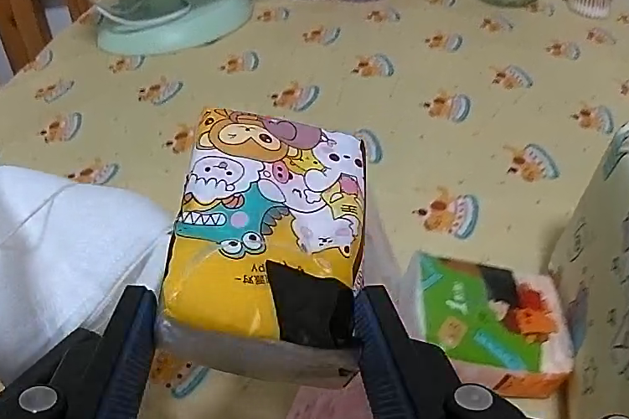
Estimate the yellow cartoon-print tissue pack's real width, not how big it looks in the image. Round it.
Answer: 5cm
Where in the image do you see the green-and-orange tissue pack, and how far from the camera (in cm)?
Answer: (489, 322), 19cm
